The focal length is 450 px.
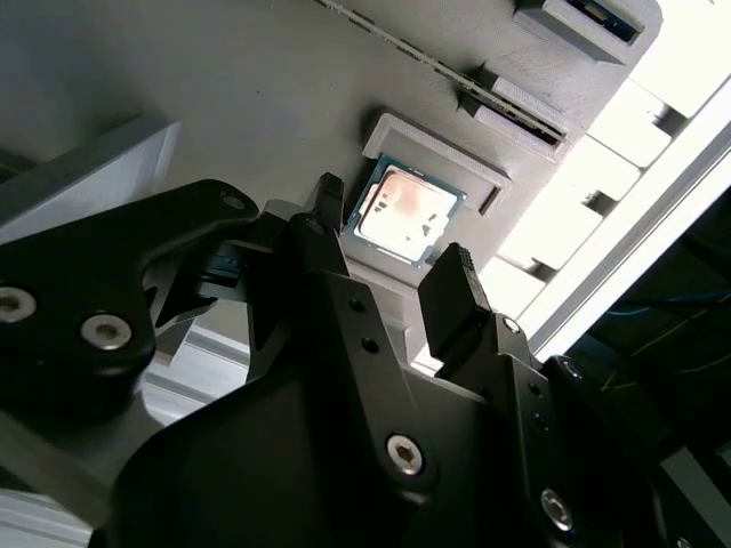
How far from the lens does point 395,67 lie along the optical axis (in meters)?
0.164

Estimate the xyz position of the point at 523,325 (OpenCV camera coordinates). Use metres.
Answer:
(0.082, 0.028, 0.232)

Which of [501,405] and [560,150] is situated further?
[560,150]

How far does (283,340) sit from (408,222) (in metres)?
0.097

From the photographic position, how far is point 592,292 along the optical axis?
221mm

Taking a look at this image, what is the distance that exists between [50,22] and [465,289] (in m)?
0.170

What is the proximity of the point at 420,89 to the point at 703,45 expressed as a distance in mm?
107

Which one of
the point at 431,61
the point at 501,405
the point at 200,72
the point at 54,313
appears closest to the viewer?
the point at 54,313

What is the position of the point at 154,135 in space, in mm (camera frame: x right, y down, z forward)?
(-76, -49, 162)

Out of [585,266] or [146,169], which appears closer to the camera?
[146,169]

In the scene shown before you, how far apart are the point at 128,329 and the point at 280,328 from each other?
0.125 ft

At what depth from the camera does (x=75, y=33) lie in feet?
0.522

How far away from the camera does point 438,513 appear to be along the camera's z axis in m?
0.063

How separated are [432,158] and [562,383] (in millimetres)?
97

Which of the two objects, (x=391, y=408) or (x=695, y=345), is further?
(x=695, y=345)

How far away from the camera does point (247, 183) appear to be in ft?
0.611

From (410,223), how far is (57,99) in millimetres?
144

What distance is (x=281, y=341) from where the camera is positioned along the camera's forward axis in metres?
0.097

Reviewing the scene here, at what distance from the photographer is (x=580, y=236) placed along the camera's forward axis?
0.678ft

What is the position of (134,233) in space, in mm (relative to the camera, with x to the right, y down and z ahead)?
(-43, -7, 84)

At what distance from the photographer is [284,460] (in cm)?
6.4

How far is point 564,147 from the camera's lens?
6.05 inches

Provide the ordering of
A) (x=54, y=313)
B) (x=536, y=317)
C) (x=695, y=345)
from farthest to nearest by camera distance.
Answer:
(x=695, y=345)
(x=536, y=317)
(x=54, y=313)
